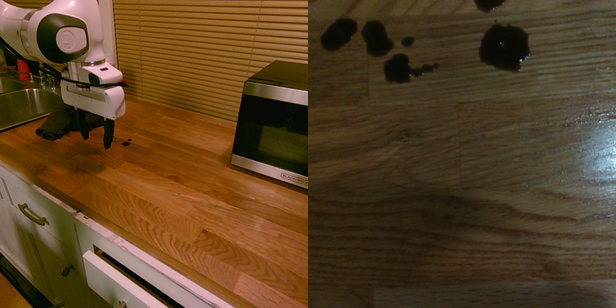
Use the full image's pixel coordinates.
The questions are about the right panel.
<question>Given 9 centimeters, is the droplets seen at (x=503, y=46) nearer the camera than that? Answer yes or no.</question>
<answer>no</answer>
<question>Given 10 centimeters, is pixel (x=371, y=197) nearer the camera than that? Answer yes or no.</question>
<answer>no</answer>
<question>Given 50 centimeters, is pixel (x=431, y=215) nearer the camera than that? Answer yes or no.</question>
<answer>yes</answer>
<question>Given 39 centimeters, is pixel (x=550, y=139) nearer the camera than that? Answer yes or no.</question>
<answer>yes</answer>
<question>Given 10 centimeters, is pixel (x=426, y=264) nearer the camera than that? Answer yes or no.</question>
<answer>no</answer>
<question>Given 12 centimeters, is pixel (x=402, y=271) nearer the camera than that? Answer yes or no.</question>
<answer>no</answer>
